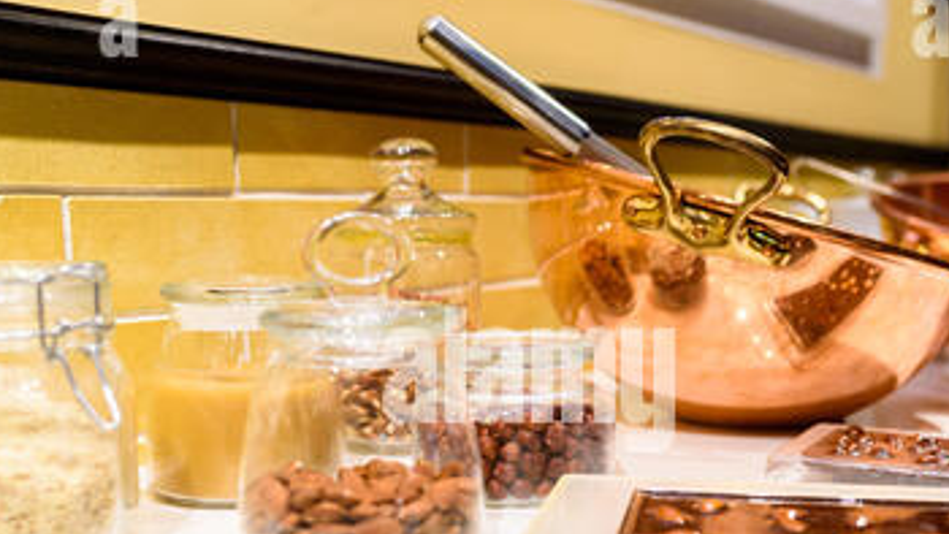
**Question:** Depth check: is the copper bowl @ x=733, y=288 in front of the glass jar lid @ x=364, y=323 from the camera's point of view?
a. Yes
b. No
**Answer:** b. No

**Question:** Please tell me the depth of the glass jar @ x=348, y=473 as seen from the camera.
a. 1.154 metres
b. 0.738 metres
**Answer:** b. 0.738 metres

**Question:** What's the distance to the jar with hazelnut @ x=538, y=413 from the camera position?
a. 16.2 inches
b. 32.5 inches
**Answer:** b. 32.5 inches

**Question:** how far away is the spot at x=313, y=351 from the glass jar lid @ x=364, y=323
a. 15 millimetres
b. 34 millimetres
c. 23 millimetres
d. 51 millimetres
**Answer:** b. 34 millimetres

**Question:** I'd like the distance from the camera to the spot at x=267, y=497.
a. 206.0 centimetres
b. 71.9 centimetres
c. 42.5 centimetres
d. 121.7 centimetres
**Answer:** b. 71.9 centimetres

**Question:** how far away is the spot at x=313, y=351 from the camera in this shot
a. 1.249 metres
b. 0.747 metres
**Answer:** b. 0.747 metres

